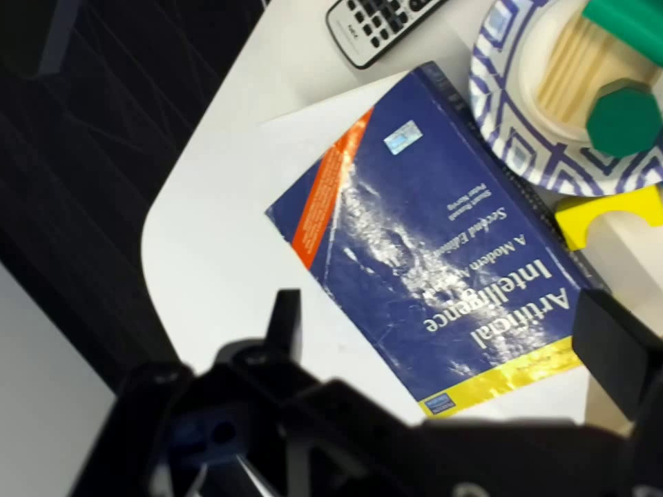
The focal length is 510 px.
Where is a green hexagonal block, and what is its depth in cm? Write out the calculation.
Location: (625, 123)
Opposite edges: (613, 90), (634, 154)
Span in the image = √((634 − 613)² + (154 − 90)²) = 67 px
Real span ≈ 3.8 cm
Depth = focal length × real span ÷ span in the image = 510 × 3.8 ÷ 67 = 28.9 cm
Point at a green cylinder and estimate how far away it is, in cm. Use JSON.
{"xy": [650, 32], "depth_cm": 28.2}
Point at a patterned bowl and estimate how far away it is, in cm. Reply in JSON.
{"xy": [516, 155], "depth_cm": 33.4}
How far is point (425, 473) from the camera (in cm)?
7.3
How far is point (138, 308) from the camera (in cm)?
208.4
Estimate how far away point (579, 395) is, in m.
0.42
